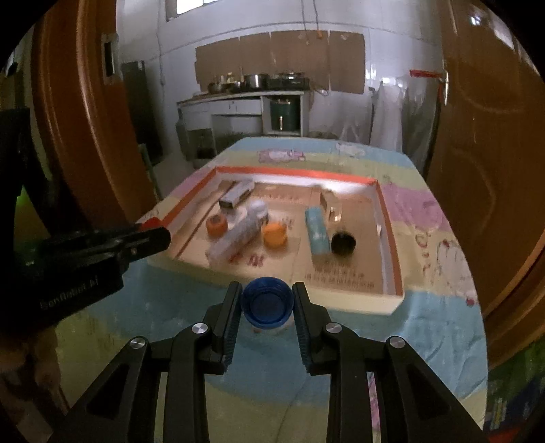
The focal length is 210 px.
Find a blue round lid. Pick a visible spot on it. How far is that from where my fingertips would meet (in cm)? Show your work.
Where the fingertips would meet: at (270, 291), depth ~ 12.9 cm
Blue round lid: at (267, 303), depth ~ 11.6 cm
Ahead = object depth - fingertip depth = 11.6 - 12.9 = -1.3 cm
Right of the fingertips ~ -0.2 cm
Down from the fingertips ~ 0.3 cm
Distance = sqrt(ahead**2 + right**2 + down**2) = sqrt((-1.3)**2 + (-0.2)**2 + 0.3**2) = 1.3 cm
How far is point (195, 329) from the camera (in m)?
0.07
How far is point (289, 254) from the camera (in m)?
0.25
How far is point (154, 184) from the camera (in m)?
1.55
